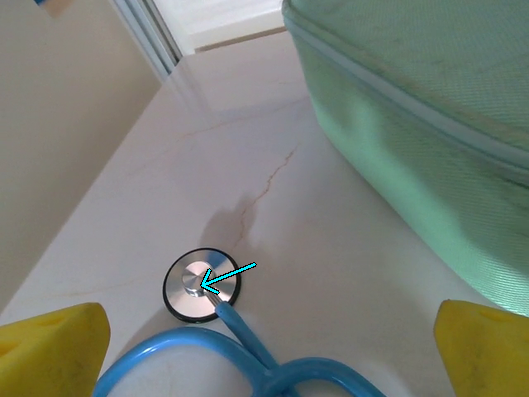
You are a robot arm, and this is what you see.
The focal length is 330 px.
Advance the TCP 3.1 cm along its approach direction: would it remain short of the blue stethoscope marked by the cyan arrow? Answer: Yep.
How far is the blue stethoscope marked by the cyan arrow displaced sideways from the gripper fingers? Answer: 3.8 cm left.
